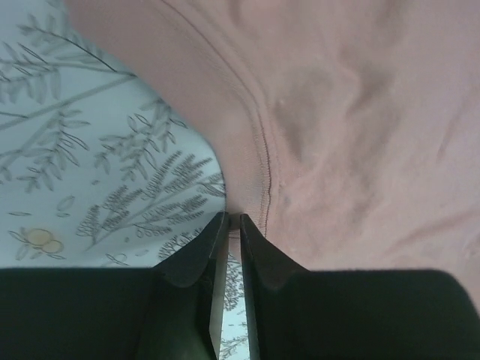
Operator: How far does the camera sit from the cloth at (335,109)?
Robot: 0.134m
Operator: In order to align with the cloth at (335,109), should the arm translate left or right?
Robot: Right
